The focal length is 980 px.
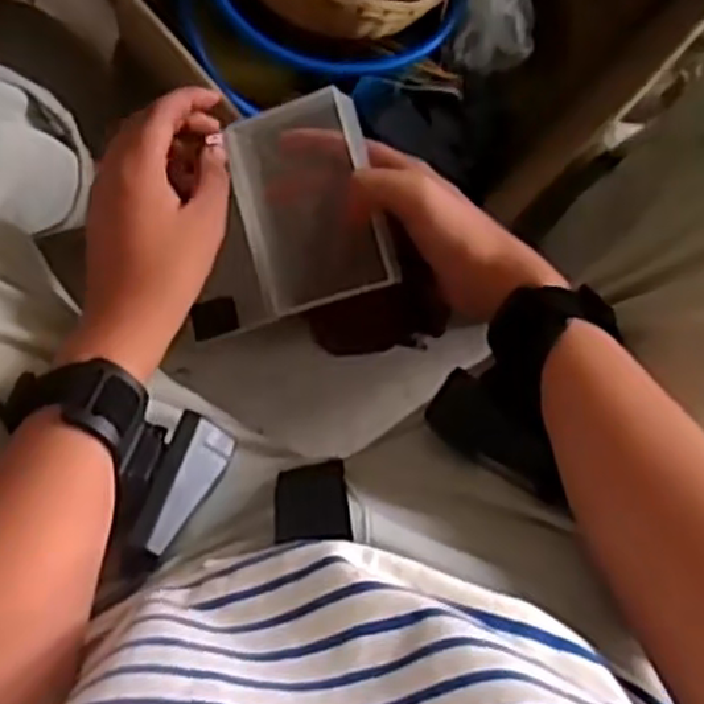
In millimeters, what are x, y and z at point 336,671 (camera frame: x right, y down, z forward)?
(-6, 97, 326)

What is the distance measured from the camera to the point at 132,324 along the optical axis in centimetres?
46.0

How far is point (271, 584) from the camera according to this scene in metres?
0.370

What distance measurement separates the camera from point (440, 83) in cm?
81.3

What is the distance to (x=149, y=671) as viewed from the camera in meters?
0.309

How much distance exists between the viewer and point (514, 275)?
485 mm

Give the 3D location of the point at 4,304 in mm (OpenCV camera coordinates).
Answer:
(-169, -24, 467)

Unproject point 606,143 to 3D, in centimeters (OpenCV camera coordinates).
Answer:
(20.4, -17.1, 78.6)

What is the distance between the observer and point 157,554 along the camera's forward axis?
430 mm

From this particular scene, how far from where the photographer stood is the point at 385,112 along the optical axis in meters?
0.839

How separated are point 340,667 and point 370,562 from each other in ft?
0.180

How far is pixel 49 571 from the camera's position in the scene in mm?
383

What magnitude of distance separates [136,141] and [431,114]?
404 millimetres

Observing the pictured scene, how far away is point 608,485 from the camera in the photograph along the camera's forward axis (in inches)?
16.90
